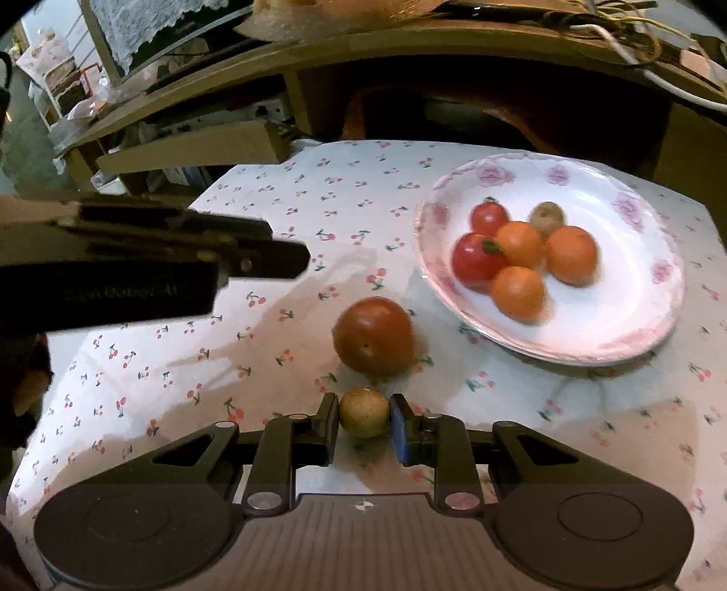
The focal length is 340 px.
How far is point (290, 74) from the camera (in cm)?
30.8
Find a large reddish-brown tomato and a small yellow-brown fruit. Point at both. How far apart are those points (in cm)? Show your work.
Large reddish-brown tomato: at (373, 337), depth ≈ 16.6 cm
Small yellow-brown fruit: at (363, 412), depth ≈ 13.5 cm
Gap in the image plane ≈ 3.0 cm
Depth gap = 16.6 - 13.5 = 3.1 cm
Total distance = √(gap in the image plane² + depth gap²) = √(3.0² + 3.1²) = 4.3 cm
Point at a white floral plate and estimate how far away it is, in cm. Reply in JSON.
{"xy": [635, 291], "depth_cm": 16.4}
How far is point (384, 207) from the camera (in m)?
0.274
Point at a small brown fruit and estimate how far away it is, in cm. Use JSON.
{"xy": [547, 217], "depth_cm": 19.1}
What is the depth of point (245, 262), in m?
0.111
